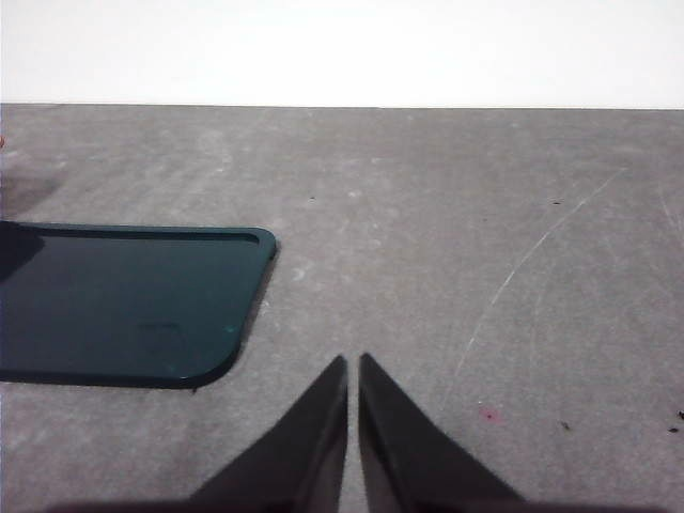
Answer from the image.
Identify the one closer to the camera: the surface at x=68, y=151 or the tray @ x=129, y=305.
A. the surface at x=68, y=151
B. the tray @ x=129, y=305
B.

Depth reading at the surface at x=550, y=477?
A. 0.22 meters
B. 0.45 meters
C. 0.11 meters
A.

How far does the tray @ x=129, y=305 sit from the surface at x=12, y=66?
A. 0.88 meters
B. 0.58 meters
B.

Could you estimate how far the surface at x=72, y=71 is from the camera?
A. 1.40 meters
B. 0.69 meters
B.

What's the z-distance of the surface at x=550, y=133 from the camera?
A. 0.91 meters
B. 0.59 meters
B.

